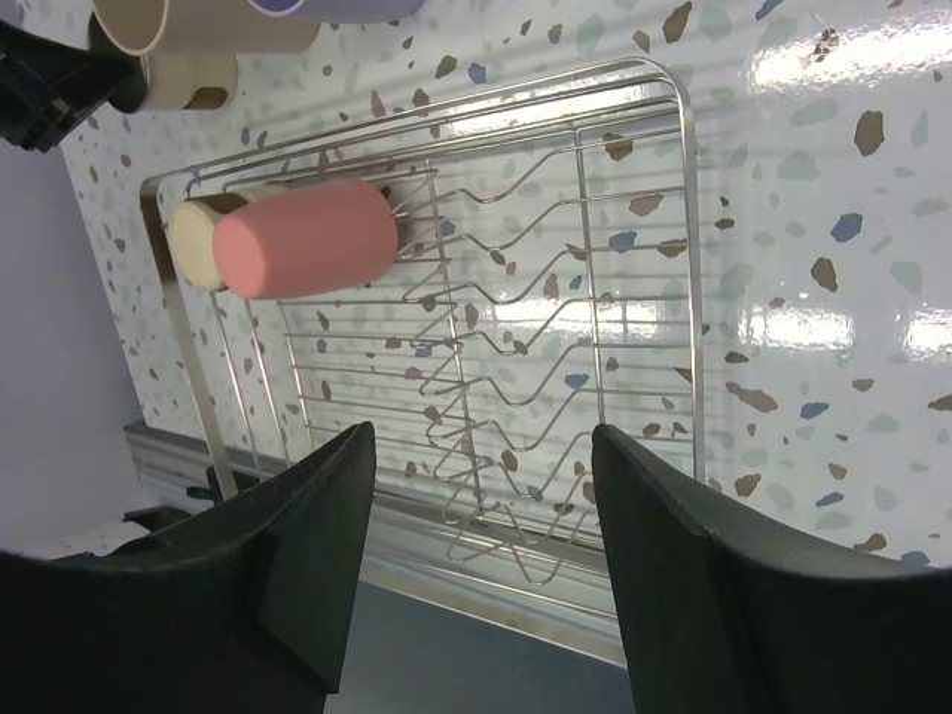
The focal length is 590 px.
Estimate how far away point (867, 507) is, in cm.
33.7
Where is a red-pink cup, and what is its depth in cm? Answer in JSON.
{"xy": [316, 238], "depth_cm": 36.7}
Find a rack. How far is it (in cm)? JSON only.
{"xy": [533, 316], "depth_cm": 41.6}
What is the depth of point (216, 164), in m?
0.495
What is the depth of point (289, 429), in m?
0.615
